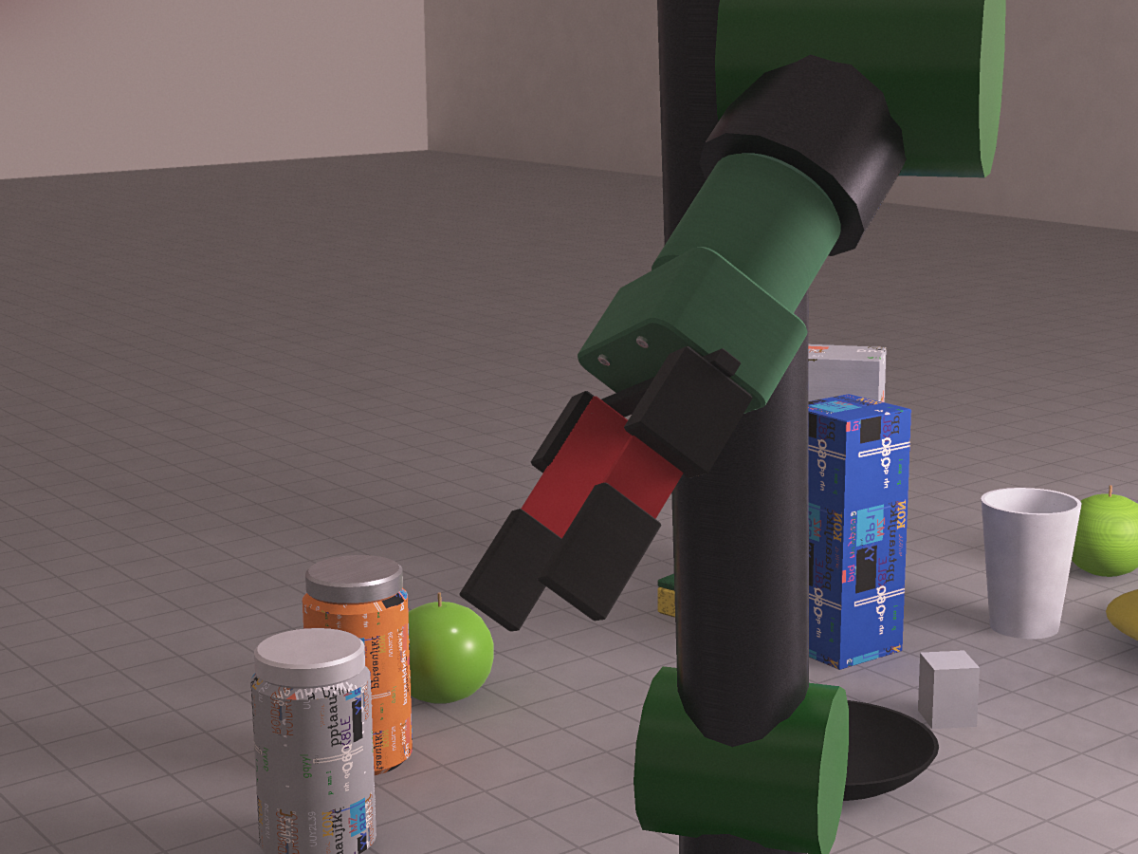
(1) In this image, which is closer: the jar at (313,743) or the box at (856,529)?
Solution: The jar.
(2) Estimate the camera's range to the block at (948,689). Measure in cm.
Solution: Roughly 127 centimetres.
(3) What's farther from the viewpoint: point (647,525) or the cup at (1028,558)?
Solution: The cup at (1028,558).
